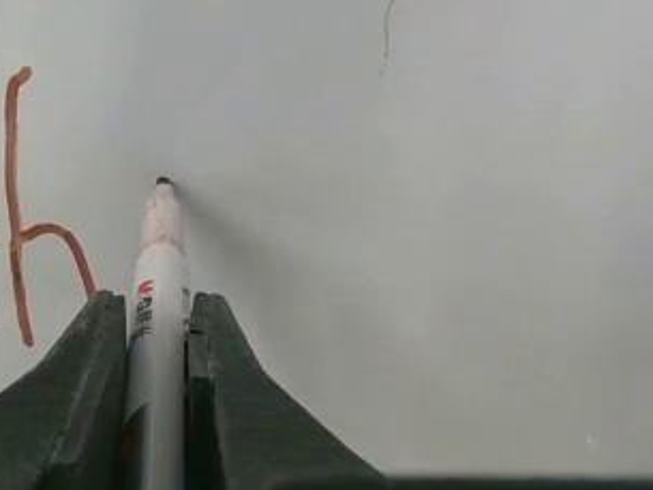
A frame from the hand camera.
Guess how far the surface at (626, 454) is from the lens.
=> 222 millimetres.
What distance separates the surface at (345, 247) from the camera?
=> 197 millimetres.
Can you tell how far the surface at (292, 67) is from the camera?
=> 175 millimetres.
